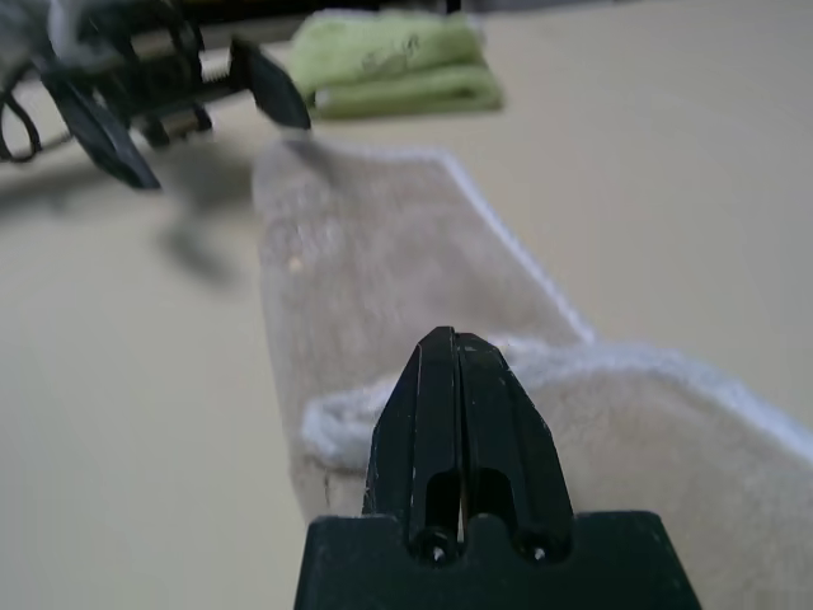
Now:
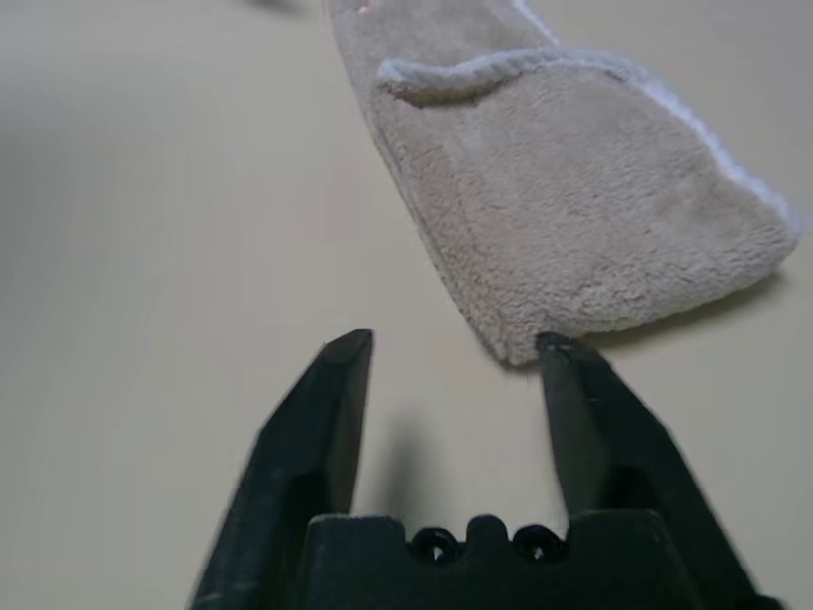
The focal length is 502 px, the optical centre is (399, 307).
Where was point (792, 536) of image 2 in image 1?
out of view
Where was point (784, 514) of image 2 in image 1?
out of view
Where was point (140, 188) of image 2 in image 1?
out of view
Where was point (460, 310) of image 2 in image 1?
out of view
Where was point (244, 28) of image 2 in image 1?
[148, 301]
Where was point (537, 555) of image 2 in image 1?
on the gripper
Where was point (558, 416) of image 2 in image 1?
on the gripper
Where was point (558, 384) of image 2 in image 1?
on the gripper
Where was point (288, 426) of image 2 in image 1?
on the gripper
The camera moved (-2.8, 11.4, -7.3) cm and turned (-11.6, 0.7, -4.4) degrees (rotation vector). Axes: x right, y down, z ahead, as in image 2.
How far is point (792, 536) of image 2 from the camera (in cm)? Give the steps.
In image 1: out of view, so can't triangulate
Depth ~ 13.7 cm
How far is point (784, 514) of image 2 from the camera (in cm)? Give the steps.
In image 1: out of view, so can't triangulate
Depth ~ 14.1 cm
